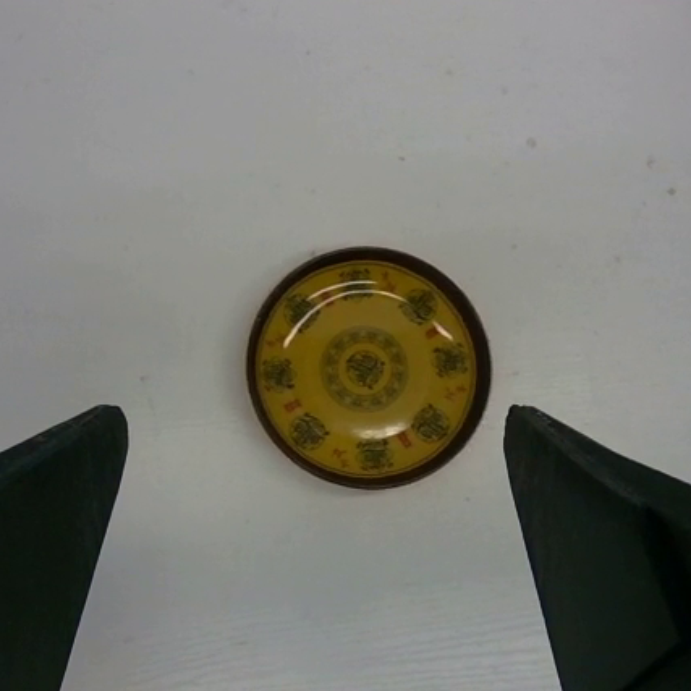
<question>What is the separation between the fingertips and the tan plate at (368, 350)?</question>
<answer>252 millimeters</answer>
